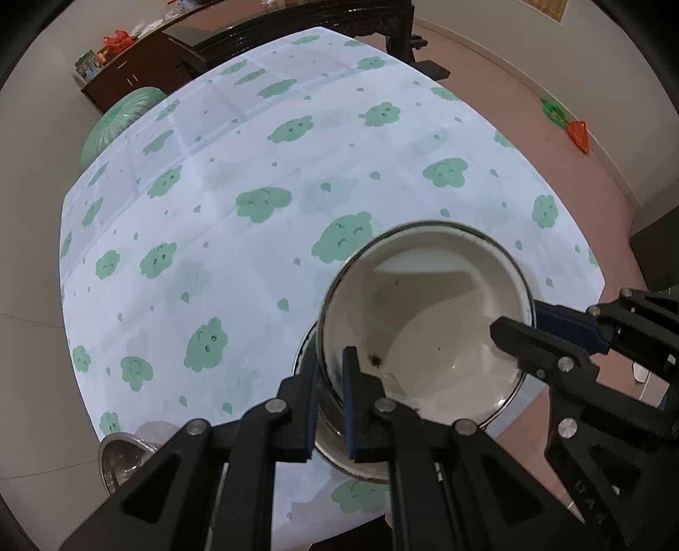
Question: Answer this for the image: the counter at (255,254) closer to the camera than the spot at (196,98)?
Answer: Yes

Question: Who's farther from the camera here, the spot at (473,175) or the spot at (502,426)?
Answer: Checking the spot at (473,175) against the spot at (502,426), the farther from the camera turns out to be the spot at (473,175).

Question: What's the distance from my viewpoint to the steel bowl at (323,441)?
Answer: Along the camera's viewing axis, the steel bowl at (323,441) is 17.2 centimeters out.

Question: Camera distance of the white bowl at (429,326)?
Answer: The estimated depth of the white bowl at (429,326) from the camera is 15.2 centimeters.

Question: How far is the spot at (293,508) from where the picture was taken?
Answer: The spot at (293,508) sits 20.4 centimeters from the camera.

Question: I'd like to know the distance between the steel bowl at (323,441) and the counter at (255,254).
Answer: The distance of the steel bowl at (323,441) from the counter at (255,254) is about 19.9 centimeters.

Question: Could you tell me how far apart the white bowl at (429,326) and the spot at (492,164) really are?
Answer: The real-world distance between the white bowl at (429,326) and the spot at (492,164) is approximately 28.2 centimeters.

